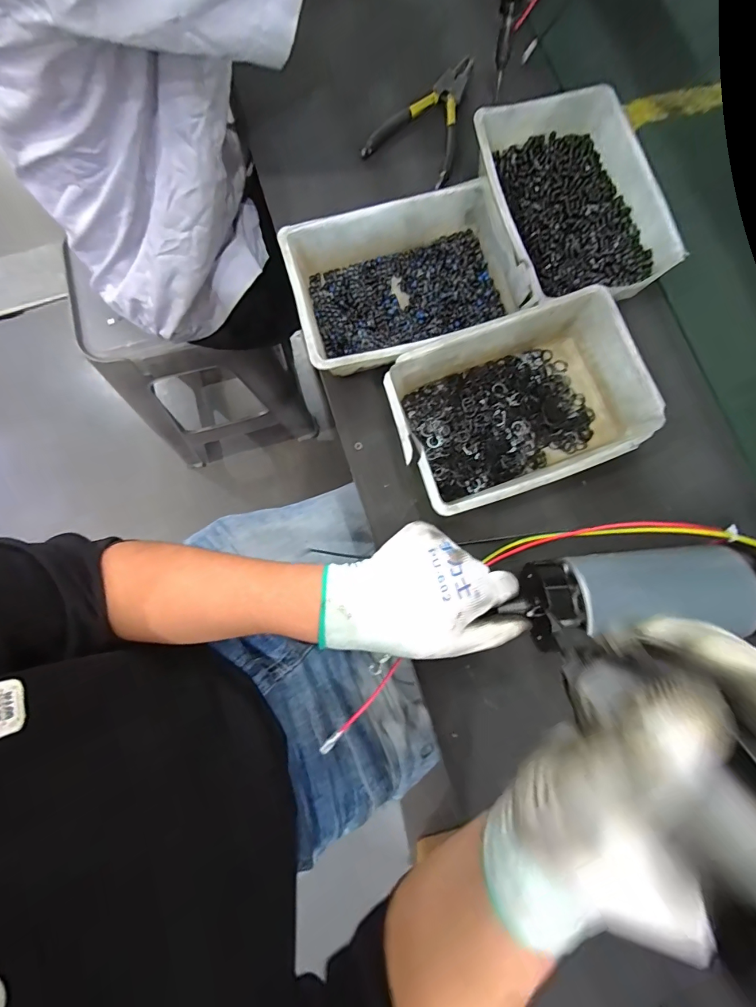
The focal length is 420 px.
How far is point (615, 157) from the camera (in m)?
0.378
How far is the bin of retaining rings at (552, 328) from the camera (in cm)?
36.9
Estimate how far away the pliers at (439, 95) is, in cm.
44.9
